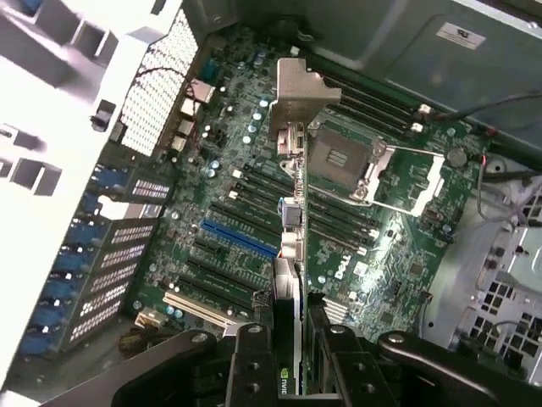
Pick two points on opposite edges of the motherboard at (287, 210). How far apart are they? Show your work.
Real size ~ 29.3 cm
Opposite edges: (173, 167), (437, 267)
Apparent size = sqrt((437 - 173)**2 + (267 - 167)**2) = 282 px
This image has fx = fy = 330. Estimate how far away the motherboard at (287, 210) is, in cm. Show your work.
Distance = focal length * real size / apparent size = 330 * 29.3 / 282 = 34.3 cm
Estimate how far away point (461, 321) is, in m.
0.359
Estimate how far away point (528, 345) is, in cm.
28.6
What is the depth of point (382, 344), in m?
0.100
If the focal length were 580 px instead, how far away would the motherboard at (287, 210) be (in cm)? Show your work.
Distance = focal length * real size / apparent size = 580 * 29.3 / 282 = 60.3 cm
